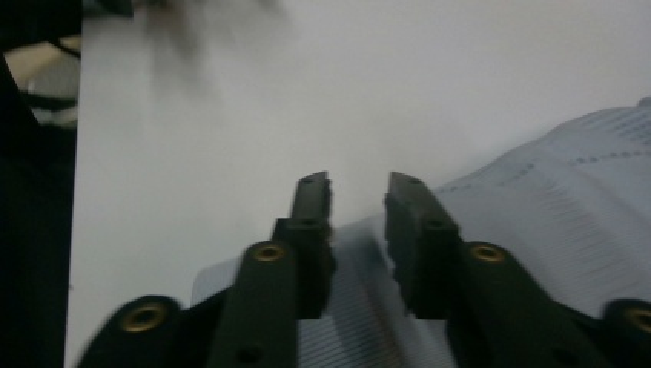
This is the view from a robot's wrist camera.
Query: Checking: how far is the cloth at [553, 223] from my camera right now? Answer in cm. A rough figure will do. Just the number.
Result: 14
Query: How far away from the viewer does point [17, 233] sit? Answer in cm. A rough figure will do. Just the number.
Result: 20
Query: Give the depth of point [313, 350] relative to the camera. Answer in cm. A rough figure will do. Just the number.
Result: 10
Query: Relative to the camera, is point [415, 279] nearer than point [545, 276]?
Result: yes
Query: depth of point [473, 77]
Answer in cm. A rough figure will do. Just the number.
Result: 24
